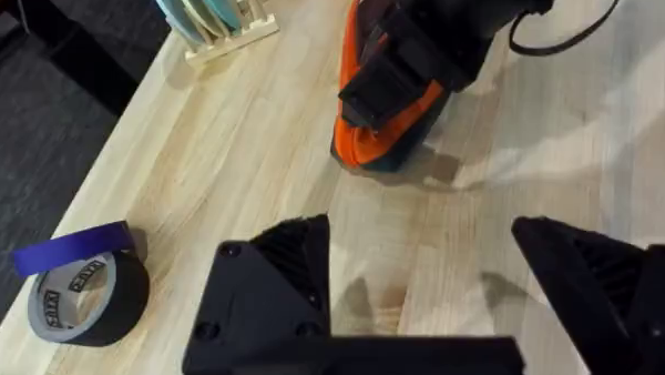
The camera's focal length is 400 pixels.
### Can you tell how far pixel x=640, y=112 is from the camera? Give it in millimetres. No need to be exact. Answer in JSON.
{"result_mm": 364}

### What's the range from the camera to pixel x=651, y=38? Give it in millimetres. No need to be exact. Answer in JSON.
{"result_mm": 394}

### What is the direct line distance between pixel x=402, y=175 and pixel x=592, y=133? Give it in millimetres. No need to be exact. Answer in JSON.
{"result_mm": 172}

### distance camera pixel x=592, y=133
Give it in millimetres. No need to be exact. Answer in JSON.
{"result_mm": 366}

### is the camera less than 3600 millimetres away from pixel x=47, y=202
Answer in JSON.
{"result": true}

### From this vantage point, how far off is pixel x=402, y=175? Give it in millimetres. No need to be exact. Answer in JSON.
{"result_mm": 391}

### Compute the norm of the vector from pixel x=651, y=38 to pixel x=640, y=112. Give it in millimetres. No need to be exact. Answer in JSON.
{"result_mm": 89}

